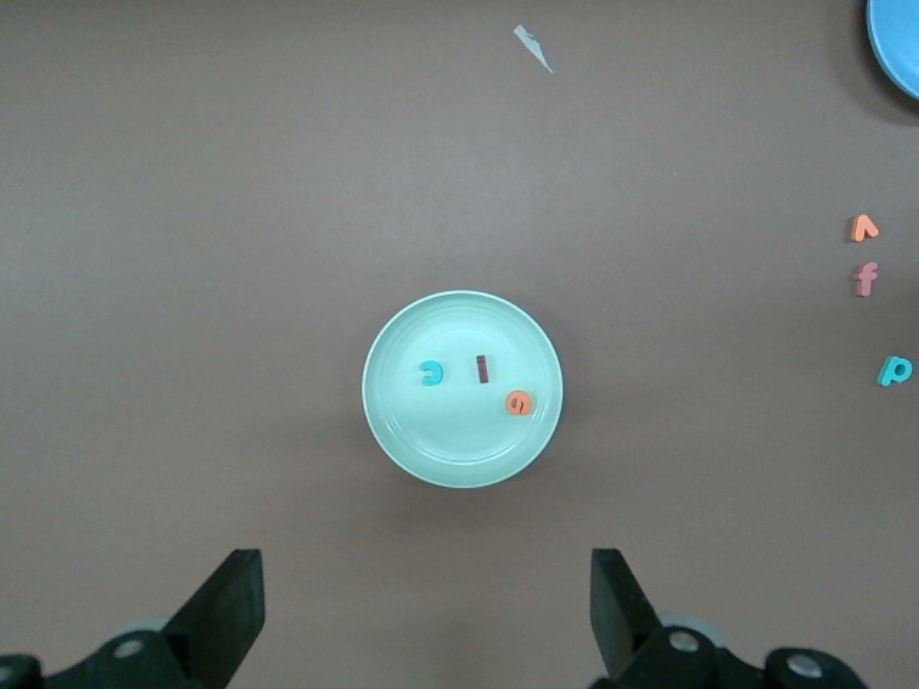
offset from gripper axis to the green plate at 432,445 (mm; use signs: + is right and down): (-22, 70)
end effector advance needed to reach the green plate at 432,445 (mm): 400
